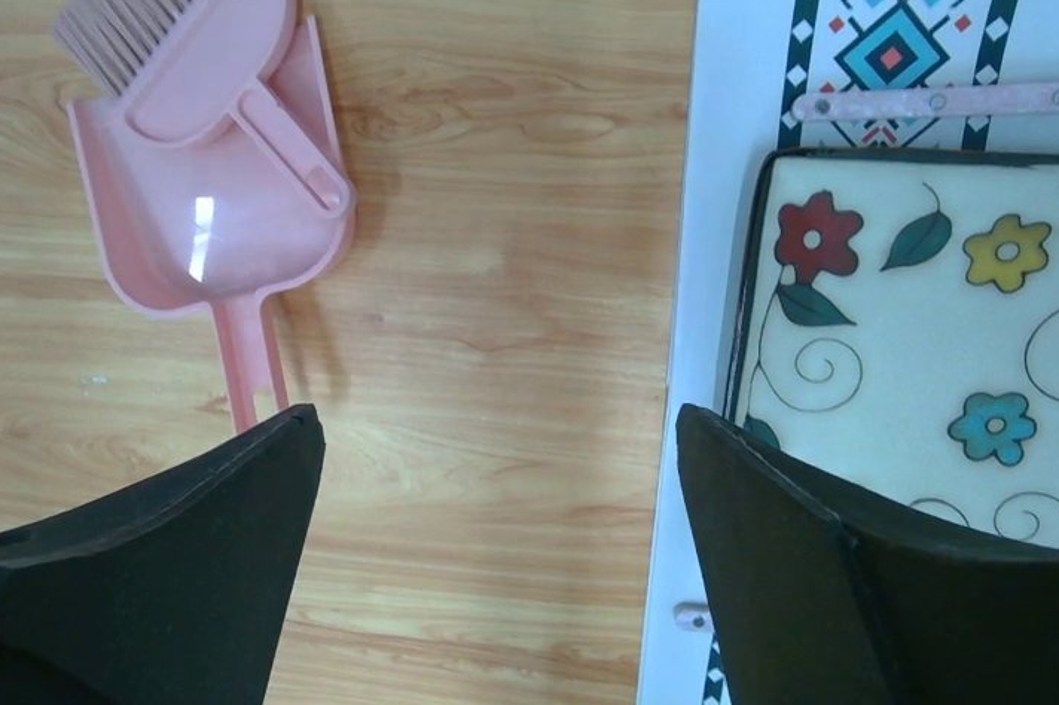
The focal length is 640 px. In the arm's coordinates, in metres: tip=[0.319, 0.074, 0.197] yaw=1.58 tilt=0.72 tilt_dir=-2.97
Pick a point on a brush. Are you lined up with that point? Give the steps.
Brush: pixel (210, 58)
Where the gripper would land if it went straight down: (542, 321)
Gap right in the image ≈ -0.164 m
Gap up in the image ≈ 0.133 m
Image right, in the arm's axes = (cos(yaw), sin(yaw)) = (cos(1.58), sin(1.58)) = (-0.009, 1.000)
Image up, in the arm's axes = (-sin(yaw), cos(yaw)) = (-1.000, -0.009)
Move = gap right × image right + gap up × image up = -0.164 × (-0.009, 1.000) + 0.133 × (-1.000, -0.009) = (-0.132, -0.165) m
Goal = tip + move = (0.319, 0.074) + (-0.132, -0.165) = (0.187, -0.091) m
Distance to move = √((-0.132)² + (-0.165)²) = 0.211 m
Lined up (within 0.02 m)? 0.211 ≥ 0.02, so no
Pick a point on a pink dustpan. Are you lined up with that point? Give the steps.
Pink dustpan: pixel (173, 244)
Where the gripper would land if it went straight down: (542, 321)
Gap right in the image ≈ -0.202 m
Gap up in the image ≈ 0.042 m
Image right, in the arm's axes = (cos(yaw), sin(yaw)) = (cos(1.58), sin(1.58)) = (-0.009, 1.000)
Image up, in the arm's axes = (-sin(yaw), cos(yaw)) = (-1.000, -0.009)
Move = gap right × image right + gap up × image up = -0.202 × (-0.009, 1.000) + 0.042 × (-1.000, -0.009) = (-0.040, -0.202) m
Goal = tip + move = (0.319, 0.074) + (-0.040, -0.202) = (0.279, -0.128) m
Distance to move = √((-0.040)² + (-0.202)²) = 0.206 m
Lined up (within 0.02 m)? 0.206 ≥ 0.02, so no
